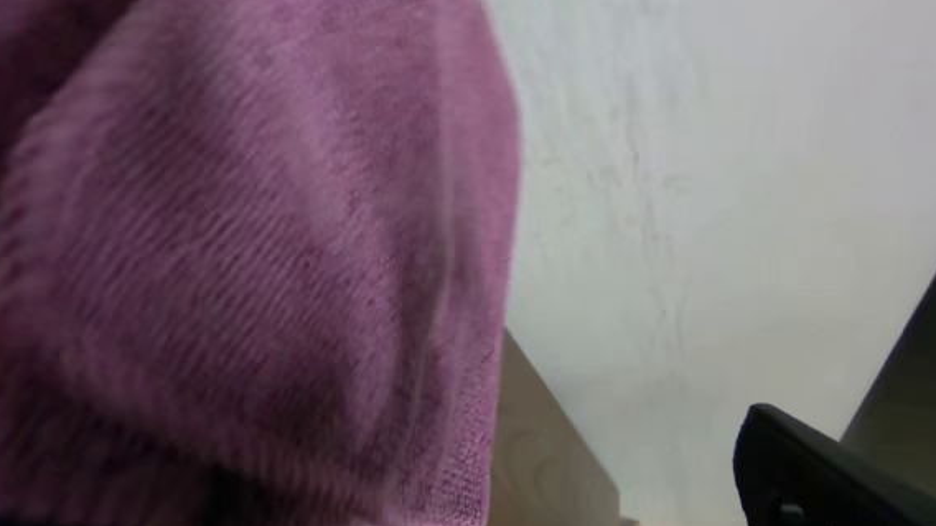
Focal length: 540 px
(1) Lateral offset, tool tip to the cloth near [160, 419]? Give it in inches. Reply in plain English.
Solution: Something like 1.8 inches to the left.
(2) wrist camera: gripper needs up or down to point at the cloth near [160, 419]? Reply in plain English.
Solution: Go up.
